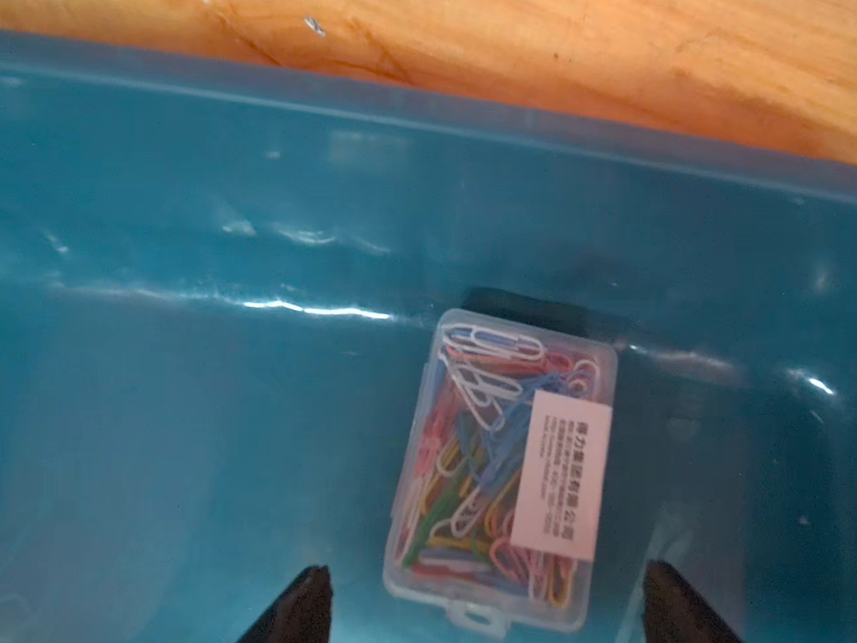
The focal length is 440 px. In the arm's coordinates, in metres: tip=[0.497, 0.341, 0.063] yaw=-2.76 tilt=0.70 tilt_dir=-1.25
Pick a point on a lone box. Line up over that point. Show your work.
Lone box: pixel (495, 471)
Going straight down, the gripper lands at: (484, 552)
Gap right in the picture ≈ 0.001 m
Gap up in the picture ≈ 0.023 m
Picture right, in the arm's axes = (cos(yaw), sin(yaw)) = (cos(-2.76), sin(-2.76)) = (-0.928, -0.372)
Picture up, in the arm's axes = (-sin(yaw), cos(yaw)) = (0.372, -0.928)
Move = gap right * picture right + gap up * picture up = 0.001 * (-0.928, -0.372) + 0.023 * (0.372, -0.928) = (0.008, -0.022) m
Target = tip + move = (0.497, 0.341) + (0.008, -0.022) = (0.505, 0.319) m
Length of the move = sqrt(0.008^2 + (-0.022)^2) = 0.023 m
Lined up before moving (within 0.02 m)? 0.023 >= 0.02, so no
